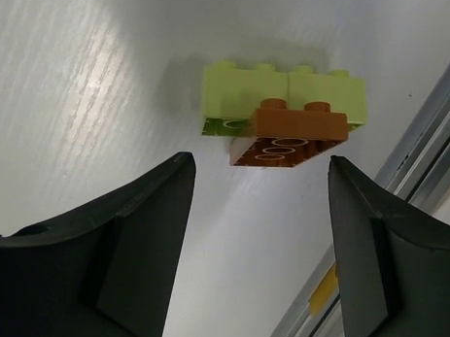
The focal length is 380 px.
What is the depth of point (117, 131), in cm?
16.6
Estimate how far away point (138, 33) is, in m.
0.152
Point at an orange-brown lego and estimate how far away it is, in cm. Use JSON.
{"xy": [282, 137], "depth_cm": 12.3}
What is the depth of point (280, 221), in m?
0.206
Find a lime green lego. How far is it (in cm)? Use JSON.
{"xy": [335, 87], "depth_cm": 14.8}
